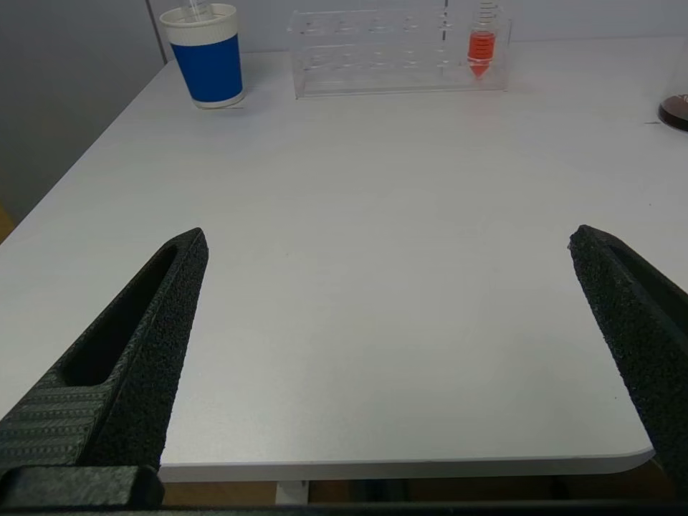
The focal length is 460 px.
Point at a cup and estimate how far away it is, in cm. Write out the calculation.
Pixel: (206, 53)
Edges: (174, 57), (239, 51)
Size in the image = √((239 − 174)² + (57 − 51)²) = 65 px
Physical size ≈ 6.9 cm
Depth = focal length × physical size / size in the image = 460 × 6.9 / 65 = 48.8 cm
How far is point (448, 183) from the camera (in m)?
0.387
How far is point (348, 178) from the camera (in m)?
0.400
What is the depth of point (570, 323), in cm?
27.1
